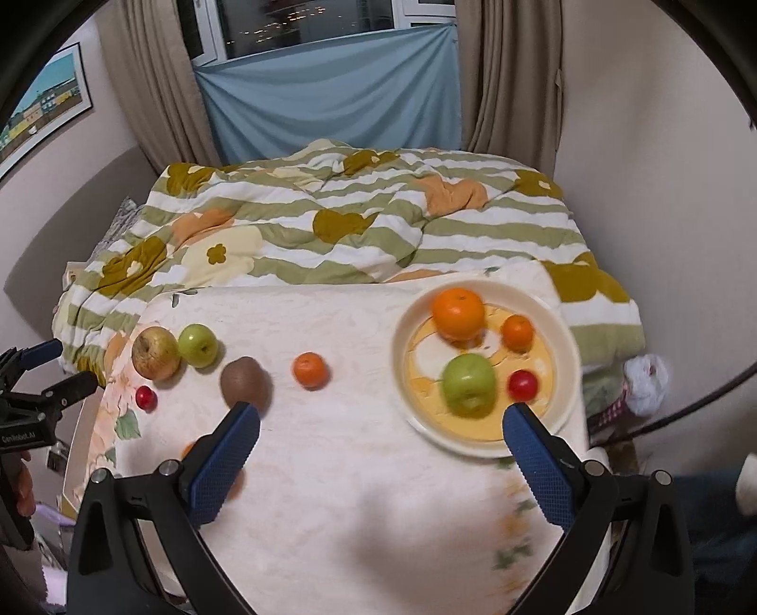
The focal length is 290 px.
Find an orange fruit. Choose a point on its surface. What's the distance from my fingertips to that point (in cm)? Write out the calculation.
Where the fingertips would meet: at (381, 403), depth ≈ 12.9 cm
Orange fruit: at (458, 312), depth ≈ 27.9 cm
Forward = object depth − fingertip depth = 27.9 − 12.9 = 15.0 cm
Right of the fingertips ≈ 7.7 cm
Down from the fingertips ≈ -4.7 cm
Total distance = √(forward² + right² + down²) = √(15.0² + 7.7² + (-4.7)²) = 17.5 cm
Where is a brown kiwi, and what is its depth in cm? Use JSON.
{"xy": [245, 381], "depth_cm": 26.6}
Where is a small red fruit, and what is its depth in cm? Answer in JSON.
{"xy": [145, 398], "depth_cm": 27.8}
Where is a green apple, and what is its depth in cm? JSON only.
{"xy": [469, 379], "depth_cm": 23.1}
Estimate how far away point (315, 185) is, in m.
0.95
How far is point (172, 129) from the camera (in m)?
0.96
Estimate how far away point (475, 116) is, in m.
1.02
